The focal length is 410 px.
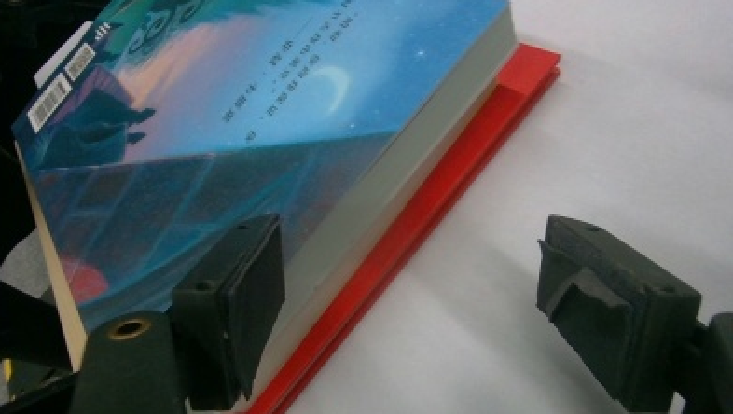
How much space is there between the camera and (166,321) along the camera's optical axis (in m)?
0.067

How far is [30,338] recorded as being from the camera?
39.9 cm

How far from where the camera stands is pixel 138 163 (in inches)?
6.58

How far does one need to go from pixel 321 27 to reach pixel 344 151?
0.190 feet

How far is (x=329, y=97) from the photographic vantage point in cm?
13.1

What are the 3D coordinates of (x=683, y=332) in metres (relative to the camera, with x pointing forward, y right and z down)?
(0.064, 0.052, 0.021)

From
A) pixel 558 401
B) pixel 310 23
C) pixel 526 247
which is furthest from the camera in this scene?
pixel 310 23

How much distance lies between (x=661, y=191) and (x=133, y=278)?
0.173 meters

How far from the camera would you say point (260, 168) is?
13.2 cm

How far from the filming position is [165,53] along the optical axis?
7.65 inches

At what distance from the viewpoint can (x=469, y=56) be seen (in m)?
0.116

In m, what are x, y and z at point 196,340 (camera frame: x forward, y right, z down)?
(0.068, -0.028, 0.022)

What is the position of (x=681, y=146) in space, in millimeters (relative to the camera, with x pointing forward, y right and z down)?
(123, 97, -19)

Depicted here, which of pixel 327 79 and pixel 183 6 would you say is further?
pixel 183 6

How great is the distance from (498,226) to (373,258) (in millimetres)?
44

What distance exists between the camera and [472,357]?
0.404 feet

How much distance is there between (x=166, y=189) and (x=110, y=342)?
9.8 centimetres

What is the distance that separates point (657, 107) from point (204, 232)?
0.154m

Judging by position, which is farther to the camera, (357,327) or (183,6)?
(183,6)

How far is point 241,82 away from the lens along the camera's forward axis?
15.6 centimetres

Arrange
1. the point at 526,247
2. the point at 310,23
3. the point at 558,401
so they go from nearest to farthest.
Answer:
the point at 558,401 → the point at 526,247 → the point at 310,23

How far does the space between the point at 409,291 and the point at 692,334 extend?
3.36 inches

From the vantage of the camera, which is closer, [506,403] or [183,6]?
[506,403]
